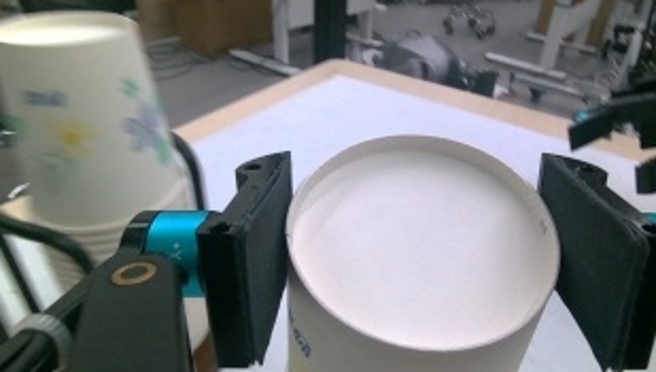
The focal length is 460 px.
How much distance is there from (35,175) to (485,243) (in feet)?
0.638

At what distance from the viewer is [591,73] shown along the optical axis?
8.362 feet

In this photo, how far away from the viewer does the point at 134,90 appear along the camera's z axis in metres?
0.207

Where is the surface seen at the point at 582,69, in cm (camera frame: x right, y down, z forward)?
(151.7, -69.6, 259.2)

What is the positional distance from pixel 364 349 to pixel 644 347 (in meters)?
0.047

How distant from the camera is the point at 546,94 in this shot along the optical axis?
7.391 ft

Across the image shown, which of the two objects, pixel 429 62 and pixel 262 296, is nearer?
pixel 262 296

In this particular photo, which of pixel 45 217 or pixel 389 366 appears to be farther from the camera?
pixel 45 217

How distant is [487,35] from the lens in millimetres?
3224

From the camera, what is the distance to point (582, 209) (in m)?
0.084

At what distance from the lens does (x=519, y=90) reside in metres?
2.258

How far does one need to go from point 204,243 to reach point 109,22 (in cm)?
17.2

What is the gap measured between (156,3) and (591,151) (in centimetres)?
271.2

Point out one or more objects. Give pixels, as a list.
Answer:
- cup [417,288]

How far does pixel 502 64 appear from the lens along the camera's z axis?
263.6 centimetres

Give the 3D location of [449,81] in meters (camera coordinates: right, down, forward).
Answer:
(0.544, -0.466, 2.018)

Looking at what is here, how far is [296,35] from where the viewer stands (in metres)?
2.875
